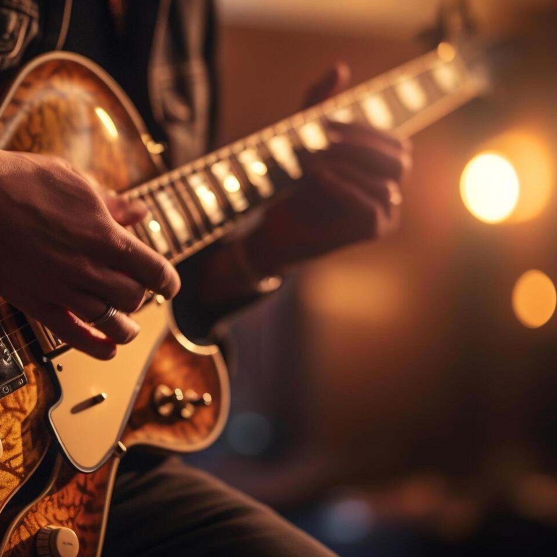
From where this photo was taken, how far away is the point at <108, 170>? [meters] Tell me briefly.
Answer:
The camera is separated from the point at <108, 170> by 0.515 meters.
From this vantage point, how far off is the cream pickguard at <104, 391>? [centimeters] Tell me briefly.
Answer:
Looking through the camera, the cream pickguard at <104, 391> is about 46.0 centimeters away.
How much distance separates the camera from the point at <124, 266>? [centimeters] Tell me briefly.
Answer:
The point at <124, 266> has a depth from the camera of 40.4 centimeters.
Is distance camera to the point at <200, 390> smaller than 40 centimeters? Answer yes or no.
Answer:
no
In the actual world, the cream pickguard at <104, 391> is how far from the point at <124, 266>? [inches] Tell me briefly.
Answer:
The 3D distance between the cream pickguard at <104, 391> and the point at <124, 266> comes to 3.9 inches.
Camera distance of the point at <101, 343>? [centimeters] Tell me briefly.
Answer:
Along the camera's viewing axis, the point at <101, 343> is 42.7 centimeters out.
